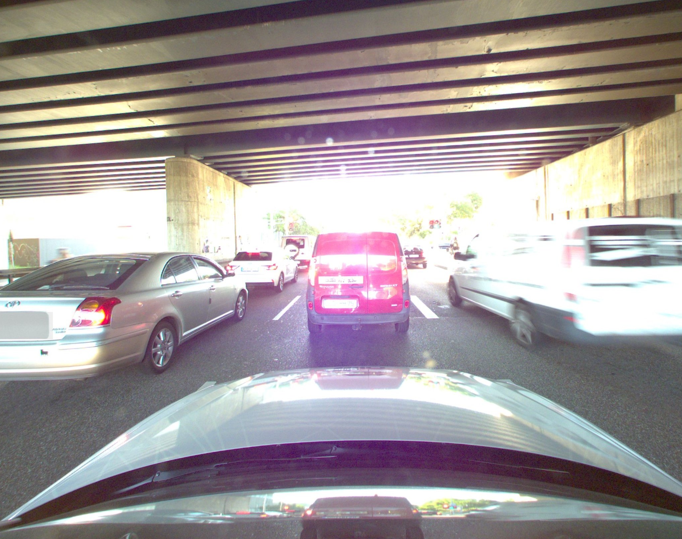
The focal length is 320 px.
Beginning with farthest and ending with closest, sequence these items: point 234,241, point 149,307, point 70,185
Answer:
1. point 70,185
2. point 234,241
3. point 149,307

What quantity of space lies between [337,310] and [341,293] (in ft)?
0.87

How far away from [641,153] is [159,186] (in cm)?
2313

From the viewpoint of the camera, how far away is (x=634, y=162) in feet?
30.4

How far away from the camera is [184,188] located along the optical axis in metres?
12.5

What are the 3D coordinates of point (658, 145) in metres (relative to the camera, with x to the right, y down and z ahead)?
(8.91, -3.43, 8.45)

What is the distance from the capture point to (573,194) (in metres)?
12.0

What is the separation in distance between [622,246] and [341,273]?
360 cm

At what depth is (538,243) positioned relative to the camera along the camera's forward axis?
4.39 m

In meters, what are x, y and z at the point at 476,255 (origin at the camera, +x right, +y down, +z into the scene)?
(2.94, -0.29, 6.86)

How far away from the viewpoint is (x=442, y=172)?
17.8 metres

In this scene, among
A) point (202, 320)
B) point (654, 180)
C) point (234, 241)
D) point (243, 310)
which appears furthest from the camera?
point (234, 241)

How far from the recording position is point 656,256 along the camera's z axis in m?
3.41

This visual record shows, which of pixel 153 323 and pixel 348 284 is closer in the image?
pixel 153 323

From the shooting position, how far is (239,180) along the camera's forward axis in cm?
1910

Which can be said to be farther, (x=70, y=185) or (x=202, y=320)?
(x=70, y=185)

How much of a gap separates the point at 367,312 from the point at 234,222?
13438 mm

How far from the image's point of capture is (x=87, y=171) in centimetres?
1650

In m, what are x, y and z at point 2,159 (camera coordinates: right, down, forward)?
(-15.36, -4.98, 15.02)

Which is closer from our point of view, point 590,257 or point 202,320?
point 590,257

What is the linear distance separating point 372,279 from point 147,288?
120 inches

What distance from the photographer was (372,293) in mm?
5210

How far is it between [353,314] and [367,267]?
77 cm
